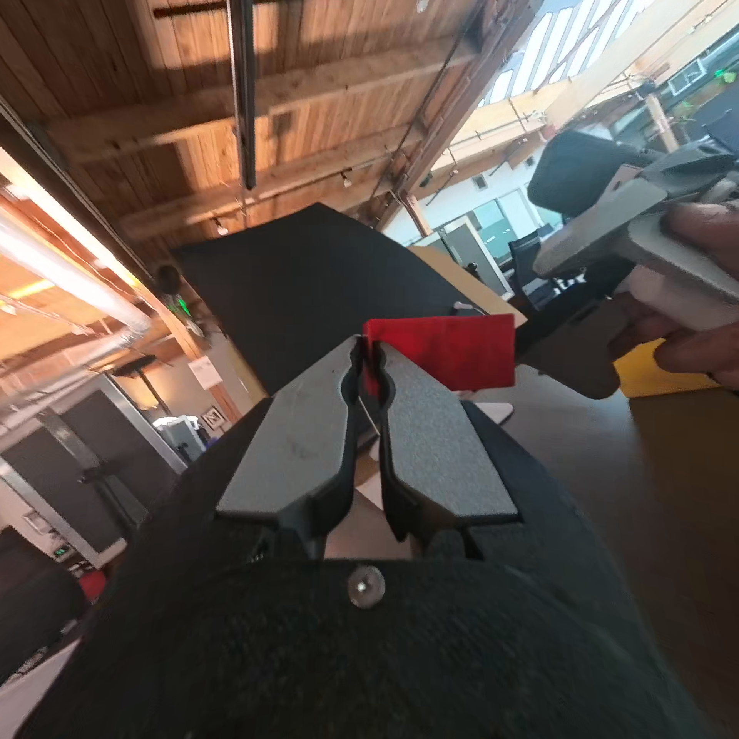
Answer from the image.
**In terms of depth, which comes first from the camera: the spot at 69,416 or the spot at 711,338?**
The spot at 711,338 is in front.

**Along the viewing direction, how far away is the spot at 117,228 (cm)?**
Maybe 345.9 centimeters.

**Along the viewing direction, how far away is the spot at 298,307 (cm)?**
Approximately 39.8 centimeters.

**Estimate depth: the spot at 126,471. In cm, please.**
Roughly 61.9 centimeters from the viewpoint.

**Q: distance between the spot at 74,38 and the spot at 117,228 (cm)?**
My estimate is 184.4 centimeters.

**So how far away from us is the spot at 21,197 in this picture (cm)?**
It's about 220.2 centimeters away.

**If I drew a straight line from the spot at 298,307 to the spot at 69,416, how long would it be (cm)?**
About 55.0 centimeters.

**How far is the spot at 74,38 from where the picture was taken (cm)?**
Looks like 196.1 centimeters.

